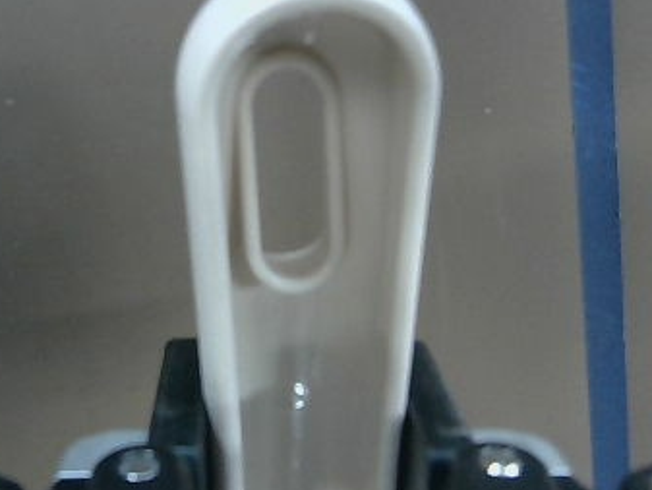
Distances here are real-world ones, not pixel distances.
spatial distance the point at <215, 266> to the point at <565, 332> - 0.129 metres
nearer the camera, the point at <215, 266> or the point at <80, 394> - the point at <215, 266>
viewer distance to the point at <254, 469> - 0.163 metres
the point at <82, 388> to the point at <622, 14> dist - 0.154 metres
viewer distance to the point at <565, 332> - 0.231 metres
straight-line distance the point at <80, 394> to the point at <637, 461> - 0.143 metres
